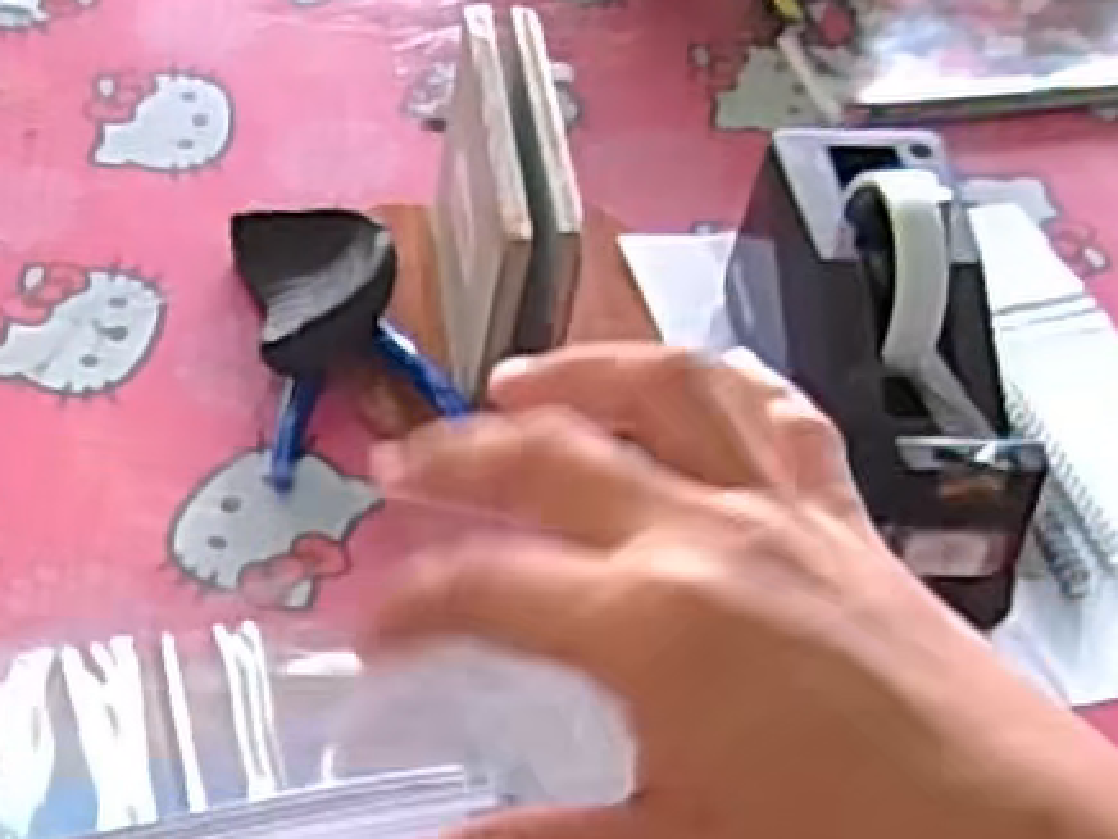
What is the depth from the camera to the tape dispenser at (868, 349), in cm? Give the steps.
Edges: (824, 130), (979, 630)
Actual size across the line of sight ≈ 21.3 cm
Size in the image = √((979 − 824)² + (630 − 130)²) = 523 px
Focal length ≈ 1710 px
Depth = focal length × actual size / size in the image = 1710 × 21.3 / 523 = 69.6 cm
